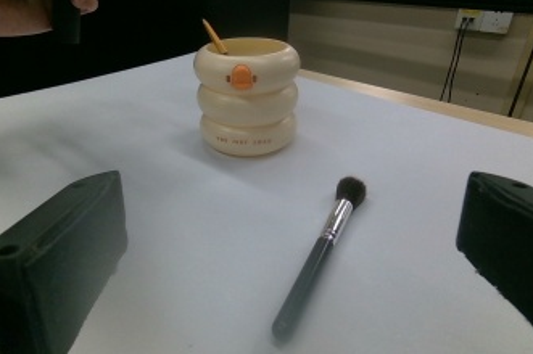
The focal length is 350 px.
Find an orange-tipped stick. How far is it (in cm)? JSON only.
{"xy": [219, 44], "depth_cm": 35.4}
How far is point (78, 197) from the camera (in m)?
0.071
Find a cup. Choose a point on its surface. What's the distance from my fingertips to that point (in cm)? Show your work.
Where the fingertips would meet: at (288, 180), depth ≈ 11.2 cm
Cup: at (247, 92), depth ≈ 30.7 cm
Ahead = object depth - fingertip depth = 30.7 - 11.2 = 19.5 cm
Right of the fingertips ≈ -2.1 cm
Down from the fingertips ≈ -6.6 cm
Straight-line distance = sqrt(ahead^2 + right^2 + down^2) = sqrt(19.5^2 + (-2.1)^2 + (-6.6)^2) = 20.7 cm
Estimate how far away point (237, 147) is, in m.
0.336
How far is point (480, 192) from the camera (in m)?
0.080
